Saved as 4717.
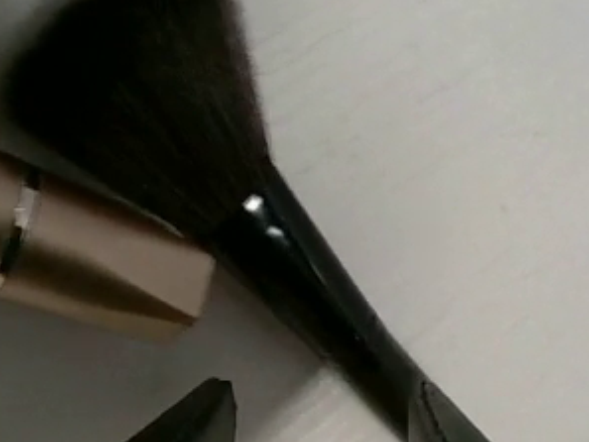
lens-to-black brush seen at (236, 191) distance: 13.3 cm
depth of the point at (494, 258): 17.7 cm
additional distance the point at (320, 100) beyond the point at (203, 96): 2.2 cm
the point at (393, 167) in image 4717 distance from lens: 15.9 cm
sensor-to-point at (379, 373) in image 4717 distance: 16.1 cm
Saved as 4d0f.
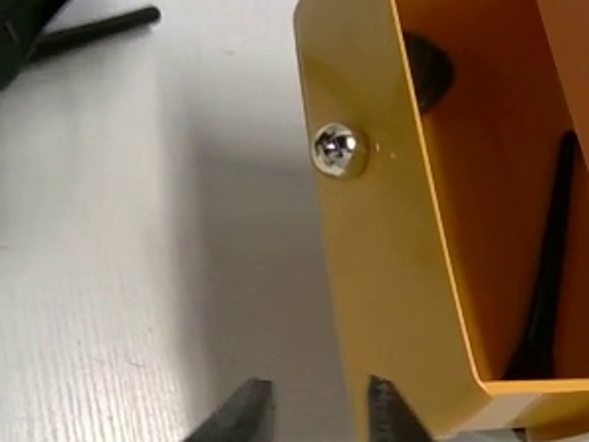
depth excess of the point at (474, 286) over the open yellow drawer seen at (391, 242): 6.6 cm
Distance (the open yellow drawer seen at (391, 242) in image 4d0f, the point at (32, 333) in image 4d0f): 18.2 cm
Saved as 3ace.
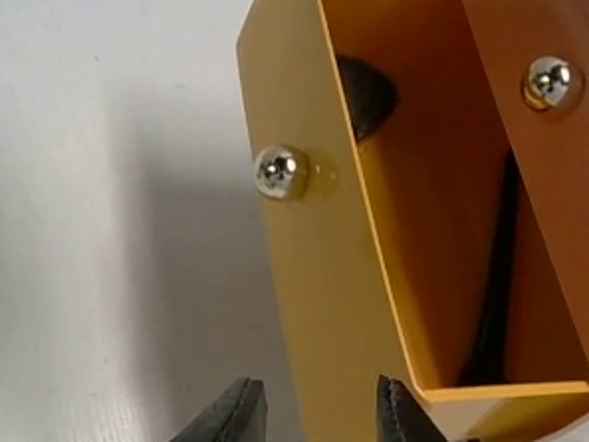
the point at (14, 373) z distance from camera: 36.8 cm
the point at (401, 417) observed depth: 12.0 cm
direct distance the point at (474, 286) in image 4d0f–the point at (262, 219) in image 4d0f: 14.2 cm
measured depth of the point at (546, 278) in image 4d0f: 36.0 cm
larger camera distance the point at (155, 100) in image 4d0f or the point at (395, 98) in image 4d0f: The point at (155, 100) in image 4d0f
